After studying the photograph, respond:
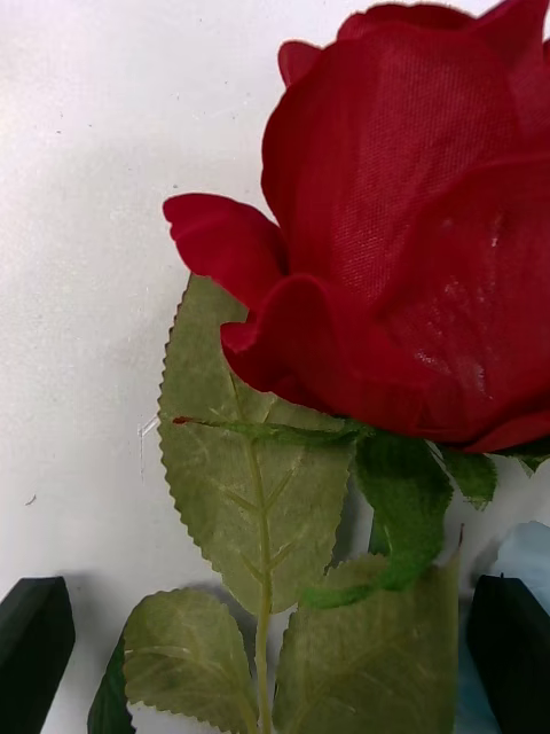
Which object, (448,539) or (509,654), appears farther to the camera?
(448,539)

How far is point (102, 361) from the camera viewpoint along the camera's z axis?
0.362 ft

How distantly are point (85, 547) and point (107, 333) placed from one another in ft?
0.17

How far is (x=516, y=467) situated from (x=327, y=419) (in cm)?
4.9

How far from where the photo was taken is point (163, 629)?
99mm

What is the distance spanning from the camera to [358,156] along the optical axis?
6.0 cm

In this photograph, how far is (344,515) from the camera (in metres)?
0.11

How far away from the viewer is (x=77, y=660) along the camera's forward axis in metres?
0.11

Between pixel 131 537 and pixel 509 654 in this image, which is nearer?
pixel 509 654

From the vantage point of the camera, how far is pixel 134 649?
9.8cm

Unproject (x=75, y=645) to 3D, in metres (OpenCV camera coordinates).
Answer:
(-0.047, 0.066, 0.106)

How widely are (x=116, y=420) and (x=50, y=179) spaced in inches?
2.49

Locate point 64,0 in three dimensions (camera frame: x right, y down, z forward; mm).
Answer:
(-54, -95, 116)

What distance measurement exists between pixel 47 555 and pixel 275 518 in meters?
0.06

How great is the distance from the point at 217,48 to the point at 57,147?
4.8 centimetres

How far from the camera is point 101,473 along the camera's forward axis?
109 mm

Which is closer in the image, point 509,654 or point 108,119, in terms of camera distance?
point 509,654

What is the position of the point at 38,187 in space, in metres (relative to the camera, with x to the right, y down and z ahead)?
(-0.059, -0.045, 0.113)

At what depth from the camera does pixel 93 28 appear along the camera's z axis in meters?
0.12

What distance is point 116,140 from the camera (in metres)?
0.11
